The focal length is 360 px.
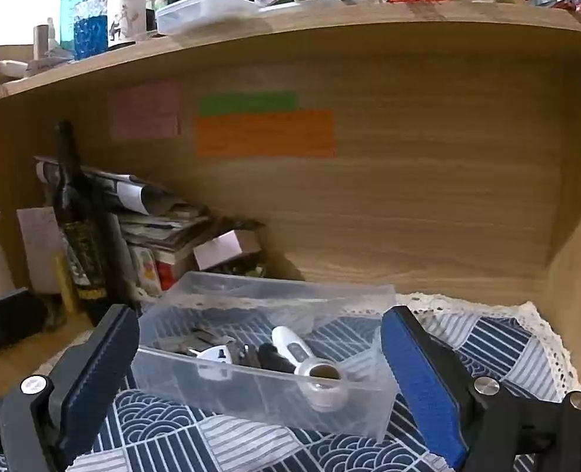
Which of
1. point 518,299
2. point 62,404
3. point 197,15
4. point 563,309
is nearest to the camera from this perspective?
point 62,404

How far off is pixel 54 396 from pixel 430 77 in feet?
1.50

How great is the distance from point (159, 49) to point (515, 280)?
0.52 meters

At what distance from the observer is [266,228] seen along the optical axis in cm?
53.5

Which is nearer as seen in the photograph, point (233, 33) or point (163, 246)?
point (233, 33)

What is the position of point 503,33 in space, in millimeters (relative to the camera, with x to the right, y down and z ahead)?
(166, -149, 209)

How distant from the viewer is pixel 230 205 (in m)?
0.54

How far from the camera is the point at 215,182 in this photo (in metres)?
0.53

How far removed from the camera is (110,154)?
1.872 ft

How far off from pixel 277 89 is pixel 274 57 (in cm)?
7.6

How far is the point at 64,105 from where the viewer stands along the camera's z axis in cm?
51.3

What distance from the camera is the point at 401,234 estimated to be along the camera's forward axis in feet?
1.57

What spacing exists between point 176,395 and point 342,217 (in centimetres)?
31.1

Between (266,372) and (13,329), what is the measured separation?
21.0 centimetres

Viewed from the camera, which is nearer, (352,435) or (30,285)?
(352,435)

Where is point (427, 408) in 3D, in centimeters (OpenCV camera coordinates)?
(3.5, 4.3, 7.8)

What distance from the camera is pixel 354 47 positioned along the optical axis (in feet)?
1.04

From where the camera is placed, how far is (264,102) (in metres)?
0.47

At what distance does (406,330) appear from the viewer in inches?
3.93

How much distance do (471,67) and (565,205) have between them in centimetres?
20.8

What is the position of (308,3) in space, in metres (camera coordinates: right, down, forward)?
(0.016, -0.162, 0.218)

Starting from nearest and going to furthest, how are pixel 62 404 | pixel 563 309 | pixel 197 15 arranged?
pixel 62 404
pixel 197 15
pixel 563 309

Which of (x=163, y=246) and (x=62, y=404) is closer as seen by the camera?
(x=62, y=404)
